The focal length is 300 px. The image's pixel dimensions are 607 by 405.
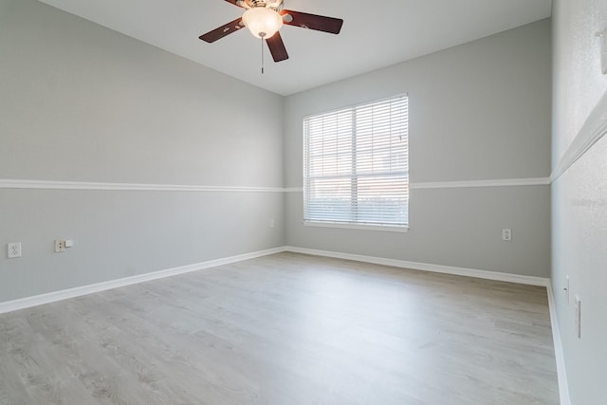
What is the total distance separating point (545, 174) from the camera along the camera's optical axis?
2812mm

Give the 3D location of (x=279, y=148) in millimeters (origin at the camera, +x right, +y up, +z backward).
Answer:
(-401, 896, -4906)

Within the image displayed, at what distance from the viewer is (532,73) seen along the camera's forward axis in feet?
9.37

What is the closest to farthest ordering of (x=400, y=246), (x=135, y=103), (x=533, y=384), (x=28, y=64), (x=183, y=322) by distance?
(x=533, y=384) → (x=183, y=322) → (x=28, y=64) → (x=135, y=103) → (x=400, y=246)

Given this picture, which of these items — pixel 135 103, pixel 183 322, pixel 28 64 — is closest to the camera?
pixel 183 322

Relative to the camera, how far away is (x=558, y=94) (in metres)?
1.98

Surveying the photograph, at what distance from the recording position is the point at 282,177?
4965 millimetres

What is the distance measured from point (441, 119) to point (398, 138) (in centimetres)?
54

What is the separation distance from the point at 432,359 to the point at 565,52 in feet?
5.59

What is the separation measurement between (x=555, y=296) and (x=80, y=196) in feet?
13.1

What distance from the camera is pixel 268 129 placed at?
15.5ft

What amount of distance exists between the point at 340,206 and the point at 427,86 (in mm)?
1900

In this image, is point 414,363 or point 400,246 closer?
point 414,363

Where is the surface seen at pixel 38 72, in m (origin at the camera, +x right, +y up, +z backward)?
(-2.26, 1.11, -2.52)

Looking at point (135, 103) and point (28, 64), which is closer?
point (28, 64)

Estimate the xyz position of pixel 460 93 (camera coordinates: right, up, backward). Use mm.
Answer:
(1739, 1208, -3279)

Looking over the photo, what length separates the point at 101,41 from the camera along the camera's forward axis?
289 centimetres

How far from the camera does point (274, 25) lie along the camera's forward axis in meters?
2.13

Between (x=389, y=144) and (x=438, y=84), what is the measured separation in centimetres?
87

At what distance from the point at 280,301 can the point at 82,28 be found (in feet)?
10.2

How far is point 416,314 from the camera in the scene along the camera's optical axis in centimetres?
221

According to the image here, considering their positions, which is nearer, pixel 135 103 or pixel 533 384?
pixel 533 384

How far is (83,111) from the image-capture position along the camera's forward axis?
2.78 m
